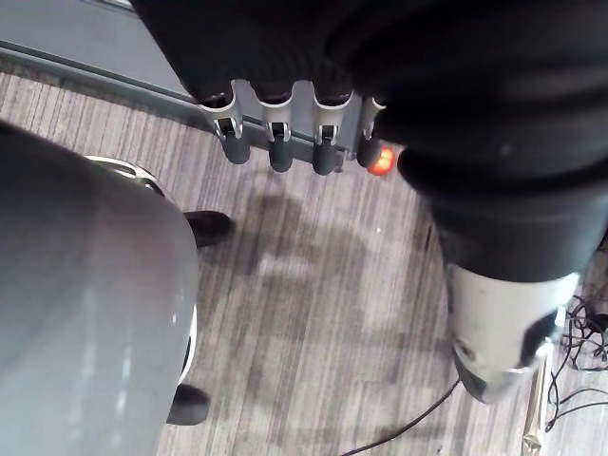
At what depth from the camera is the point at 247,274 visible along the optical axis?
1.873 feet

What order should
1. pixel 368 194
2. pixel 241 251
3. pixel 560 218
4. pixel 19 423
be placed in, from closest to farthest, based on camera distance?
pixel 560 218, pixel 19 423, pixel 241 251, pixel 368 194

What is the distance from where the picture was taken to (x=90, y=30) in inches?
15.05

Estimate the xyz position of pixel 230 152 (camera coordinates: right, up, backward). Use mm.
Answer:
(-46, 46, -161)

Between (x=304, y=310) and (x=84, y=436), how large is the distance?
1.571 ft

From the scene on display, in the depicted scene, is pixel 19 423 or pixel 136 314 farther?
pixel 136 314

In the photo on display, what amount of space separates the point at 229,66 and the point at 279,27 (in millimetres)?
25

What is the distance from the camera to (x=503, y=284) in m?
0.081

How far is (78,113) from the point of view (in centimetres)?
49.3

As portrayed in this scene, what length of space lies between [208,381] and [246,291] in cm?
18.4

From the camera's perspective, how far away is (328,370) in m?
0.613

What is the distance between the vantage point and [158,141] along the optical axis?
0.525 meters

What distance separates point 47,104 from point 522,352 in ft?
2.270

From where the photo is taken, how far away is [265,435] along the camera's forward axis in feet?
1.910

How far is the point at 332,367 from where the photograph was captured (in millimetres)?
615

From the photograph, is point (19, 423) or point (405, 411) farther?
point (405, 411)

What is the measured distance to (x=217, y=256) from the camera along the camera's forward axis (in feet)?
1.829

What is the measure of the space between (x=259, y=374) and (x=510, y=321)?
22.64 inches

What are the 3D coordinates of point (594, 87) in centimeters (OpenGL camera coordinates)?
(4.7, 2.5, -4.8)

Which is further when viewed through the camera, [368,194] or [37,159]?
[368,194]

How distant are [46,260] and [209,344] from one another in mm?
481

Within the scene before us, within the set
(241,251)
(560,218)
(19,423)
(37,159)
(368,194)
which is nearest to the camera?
(560,218)

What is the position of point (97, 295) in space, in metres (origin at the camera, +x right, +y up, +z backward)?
(-0.104, -0.029, -0.140)
